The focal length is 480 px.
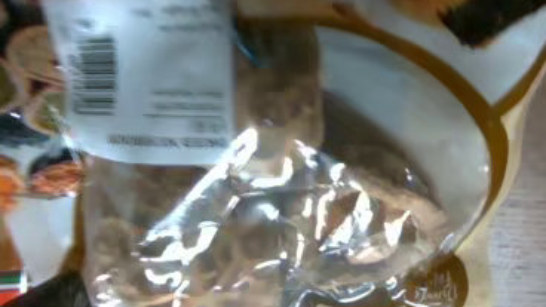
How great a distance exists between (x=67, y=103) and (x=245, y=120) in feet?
0.160

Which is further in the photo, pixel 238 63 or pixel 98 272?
pixel 98 272

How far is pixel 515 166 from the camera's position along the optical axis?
0.463 ft

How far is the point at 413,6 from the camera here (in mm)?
110

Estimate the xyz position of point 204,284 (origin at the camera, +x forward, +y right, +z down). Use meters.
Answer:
(0.130, -0.017, 0.034)

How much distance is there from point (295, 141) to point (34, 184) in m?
0.074

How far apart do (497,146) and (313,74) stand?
2.04 inches

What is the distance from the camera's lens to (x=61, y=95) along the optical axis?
130 millimetres

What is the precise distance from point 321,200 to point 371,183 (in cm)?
1.4

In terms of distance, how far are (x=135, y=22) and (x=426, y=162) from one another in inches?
3.09

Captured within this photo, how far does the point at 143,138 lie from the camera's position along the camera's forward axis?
0.120 meters

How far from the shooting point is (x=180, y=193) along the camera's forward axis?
12.4 cm

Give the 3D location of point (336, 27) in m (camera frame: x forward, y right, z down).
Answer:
(0.111, 0.015, -0.030)

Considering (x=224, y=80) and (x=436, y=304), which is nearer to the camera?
(x=224, y=80)

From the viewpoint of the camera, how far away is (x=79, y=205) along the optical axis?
0.464 feet

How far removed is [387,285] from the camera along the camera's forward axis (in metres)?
0.138

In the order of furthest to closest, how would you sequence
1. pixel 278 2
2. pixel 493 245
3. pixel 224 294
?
pixel 493 245 > pixel 224 294 > pixel 278 2

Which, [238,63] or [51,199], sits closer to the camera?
[238,63]

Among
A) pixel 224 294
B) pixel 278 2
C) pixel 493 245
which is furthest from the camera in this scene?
pixel 493 245

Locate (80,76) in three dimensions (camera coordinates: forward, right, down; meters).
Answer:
(0.124, -0.047, -0.019)

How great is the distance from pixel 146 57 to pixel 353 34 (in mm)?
49

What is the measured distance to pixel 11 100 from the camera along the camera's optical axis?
12.7cm

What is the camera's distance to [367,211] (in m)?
0.124
